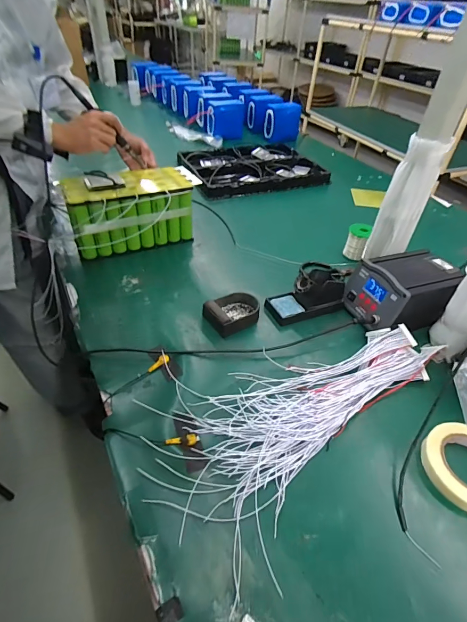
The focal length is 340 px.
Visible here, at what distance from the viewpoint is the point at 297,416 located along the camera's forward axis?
1.623ft

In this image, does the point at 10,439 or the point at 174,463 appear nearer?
the point at 174,463

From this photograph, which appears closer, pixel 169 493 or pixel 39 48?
pixel 169 493

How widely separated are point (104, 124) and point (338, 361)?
68.5cm

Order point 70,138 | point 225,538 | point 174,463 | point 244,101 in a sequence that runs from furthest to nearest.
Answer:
1. point 244,101
2. point 70,138
3. point 174,463
4. point 225,538

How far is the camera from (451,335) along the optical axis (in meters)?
0.60

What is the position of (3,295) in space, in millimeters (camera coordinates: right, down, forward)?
(-628, -41, 940)

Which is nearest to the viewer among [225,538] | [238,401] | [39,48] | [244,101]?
[225,538]

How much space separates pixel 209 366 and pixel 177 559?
265mm

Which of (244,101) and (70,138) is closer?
(70,138)

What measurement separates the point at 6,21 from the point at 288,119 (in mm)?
1023

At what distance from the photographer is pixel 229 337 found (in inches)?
25.28

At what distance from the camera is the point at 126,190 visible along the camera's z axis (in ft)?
2.51

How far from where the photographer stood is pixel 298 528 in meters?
0.41

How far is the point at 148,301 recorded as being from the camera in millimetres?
712

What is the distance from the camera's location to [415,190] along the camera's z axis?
2.015 feet

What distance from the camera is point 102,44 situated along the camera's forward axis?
1.91 meters

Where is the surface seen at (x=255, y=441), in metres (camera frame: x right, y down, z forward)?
(0.030, 0.179, 0.472)

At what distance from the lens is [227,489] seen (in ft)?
1.40

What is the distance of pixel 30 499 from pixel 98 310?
77.2 centimetres

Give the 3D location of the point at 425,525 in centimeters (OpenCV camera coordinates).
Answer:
(23.3, 26.1, 41.8)

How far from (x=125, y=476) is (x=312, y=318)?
455 millimetres

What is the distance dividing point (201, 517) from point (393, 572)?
0.22 m
